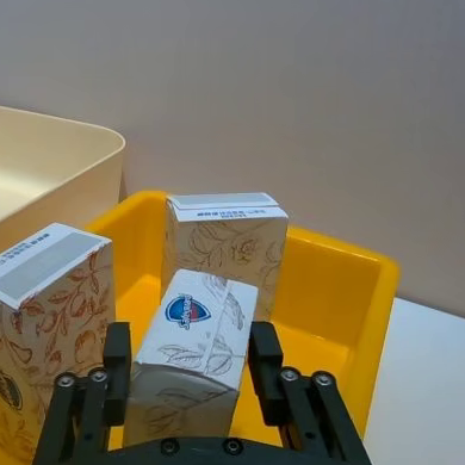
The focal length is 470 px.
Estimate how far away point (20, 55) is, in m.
0.459
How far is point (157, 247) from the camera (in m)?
0.351
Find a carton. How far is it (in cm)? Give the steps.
Pixel: (191, 358)
Edges: (138, 354), (241, 373)
Size in the image = sqrt((241 - 138)^2 + (373 - 354)^2) = 105 px
True size: about 3.4 cm
Depth = focal length * true size / size in the image = 470 * 3.4 / 105 = 15.2 cm
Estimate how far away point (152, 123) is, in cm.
41.8
